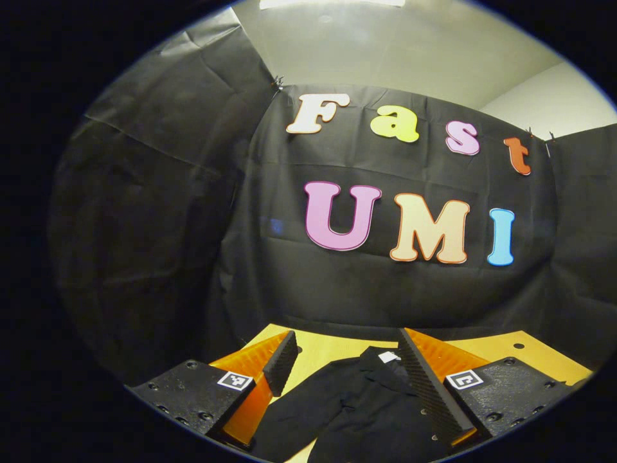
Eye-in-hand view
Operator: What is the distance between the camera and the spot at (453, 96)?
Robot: about 123.3 centimetres
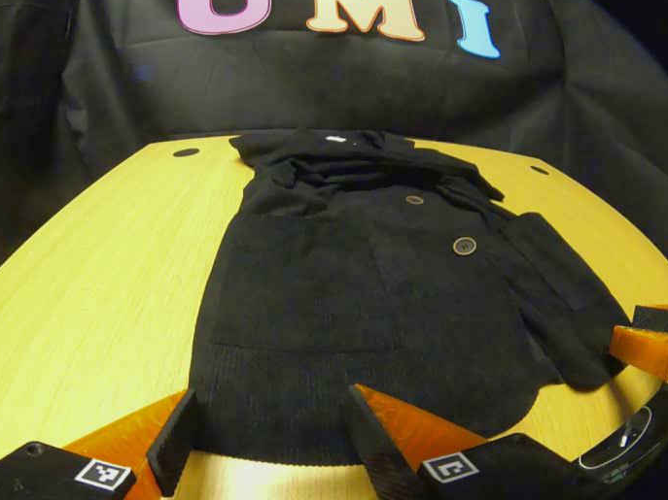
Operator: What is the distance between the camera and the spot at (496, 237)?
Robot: about 27.8 centimetres
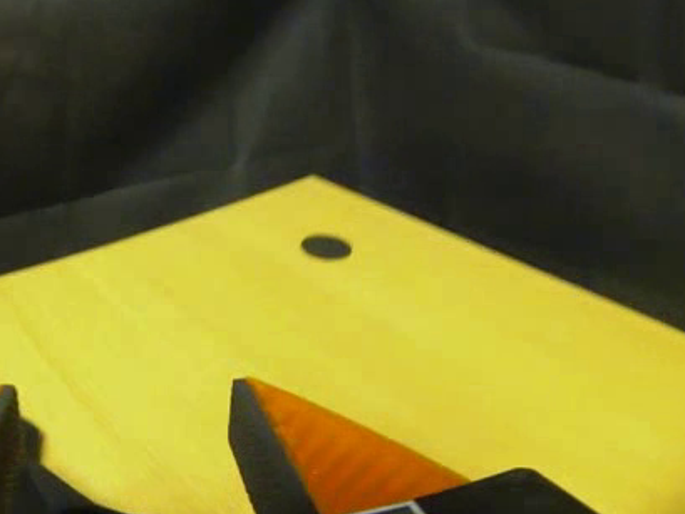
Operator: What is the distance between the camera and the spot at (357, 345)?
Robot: about 41.2 centimetres
